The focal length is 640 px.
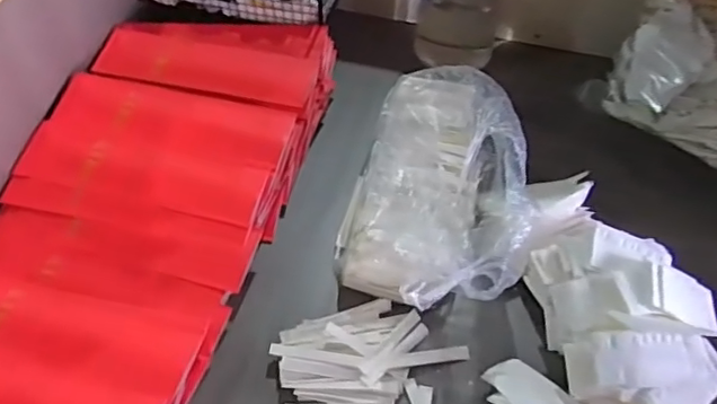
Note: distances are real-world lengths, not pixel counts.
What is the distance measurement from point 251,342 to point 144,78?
0.34 meters

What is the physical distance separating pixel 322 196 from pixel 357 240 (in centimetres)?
12.6

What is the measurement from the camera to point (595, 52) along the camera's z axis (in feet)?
2.88

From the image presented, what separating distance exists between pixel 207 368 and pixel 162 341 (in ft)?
0.16

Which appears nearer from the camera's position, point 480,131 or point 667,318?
point 667,318

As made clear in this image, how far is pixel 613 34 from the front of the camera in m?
0.85

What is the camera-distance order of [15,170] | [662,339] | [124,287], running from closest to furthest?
[662,339] < [124,287] < [15,170]

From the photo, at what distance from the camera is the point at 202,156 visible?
702 mm

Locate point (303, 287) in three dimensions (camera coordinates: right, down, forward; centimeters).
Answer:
(-5.9, 9.1, 69.0)

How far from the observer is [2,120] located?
0.70 meters

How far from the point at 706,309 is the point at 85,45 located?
774 mm

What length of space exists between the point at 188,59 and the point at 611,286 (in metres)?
0.54

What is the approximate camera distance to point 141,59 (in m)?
0.78

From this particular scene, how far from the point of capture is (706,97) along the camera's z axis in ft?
2.57

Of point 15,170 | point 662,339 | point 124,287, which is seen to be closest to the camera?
point 662,339

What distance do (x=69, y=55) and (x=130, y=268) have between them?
0.963 ft

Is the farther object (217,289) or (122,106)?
(122,106)

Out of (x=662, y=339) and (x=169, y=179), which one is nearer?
(x=662, y=339)

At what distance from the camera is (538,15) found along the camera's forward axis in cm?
92.6

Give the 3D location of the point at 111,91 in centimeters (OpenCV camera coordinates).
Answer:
(-28.7, -12.8, 74.6)

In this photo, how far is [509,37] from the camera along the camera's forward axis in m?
0.97

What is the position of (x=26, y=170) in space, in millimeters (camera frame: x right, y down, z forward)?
(-368, -34, 711)

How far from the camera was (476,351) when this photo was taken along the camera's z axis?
642 mm
